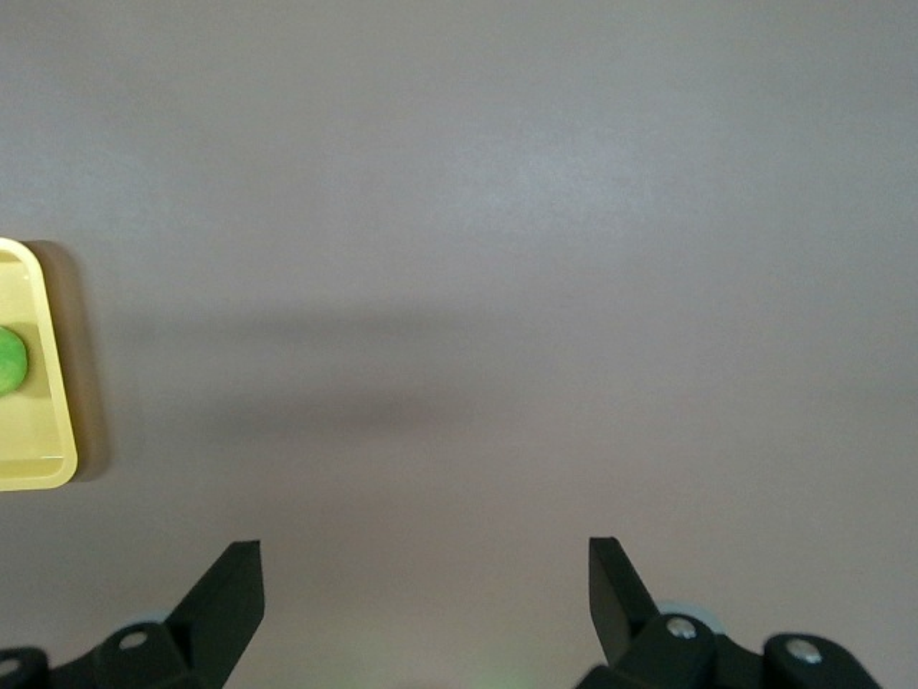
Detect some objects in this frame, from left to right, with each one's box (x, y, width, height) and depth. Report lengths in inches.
yellow tray: [0, 238, 77, 253], 24.0 in
green ball: [0, 327, 29, 69], 21.8 in

